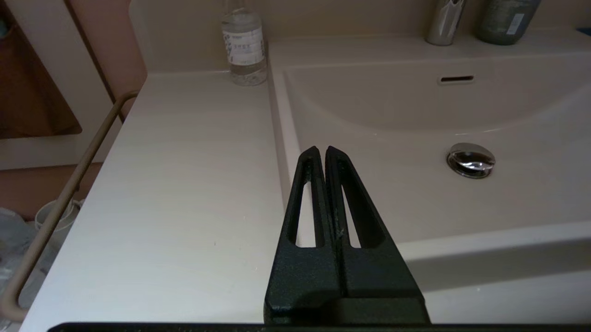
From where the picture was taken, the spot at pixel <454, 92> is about 49.7 centimeters away.
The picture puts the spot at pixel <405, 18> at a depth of 53.3 centimeters.
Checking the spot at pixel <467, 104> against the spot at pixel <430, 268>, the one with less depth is the spot at pixel <430, 268>.
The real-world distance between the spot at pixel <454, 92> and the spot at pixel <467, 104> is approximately 3.4 centimeters.
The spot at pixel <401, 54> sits 49.1 centimeters from the camera.
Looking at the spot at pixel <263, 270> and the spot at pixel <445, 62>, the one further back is the spot at pixel <445, 62>.
